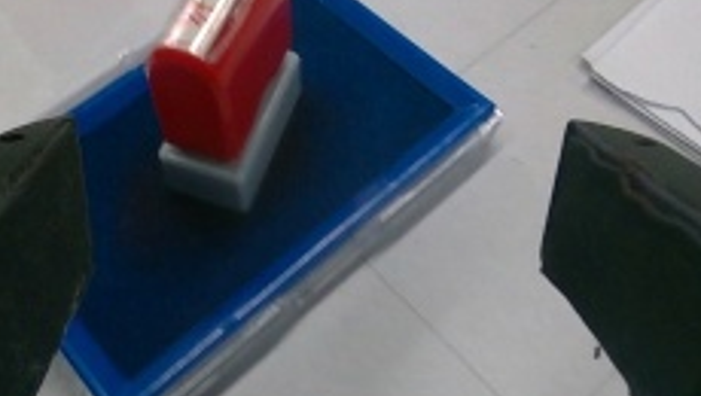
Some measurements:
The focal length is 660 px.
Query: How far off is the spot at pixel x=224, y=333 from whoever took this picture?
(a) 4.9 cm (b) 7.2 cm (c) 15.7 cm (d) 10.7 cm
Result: c
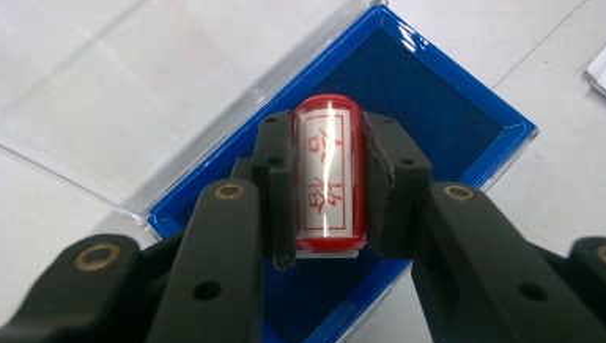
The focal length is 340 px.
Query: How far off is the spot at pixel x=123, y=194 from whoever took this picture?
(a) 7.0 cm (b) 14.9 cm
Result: b
